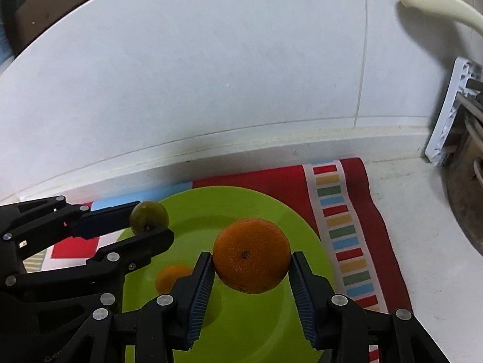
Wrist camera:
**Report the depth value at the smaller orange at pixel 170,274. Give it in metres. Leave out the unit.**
0.169

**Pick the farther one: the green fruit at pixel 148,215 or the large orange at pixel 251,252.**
green fruit

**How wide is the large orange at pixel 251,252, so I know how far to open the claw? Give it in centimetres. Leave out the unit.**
3.9

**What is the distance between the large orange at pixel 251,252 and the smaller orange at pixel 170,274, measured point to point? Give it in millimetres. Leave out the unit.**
99

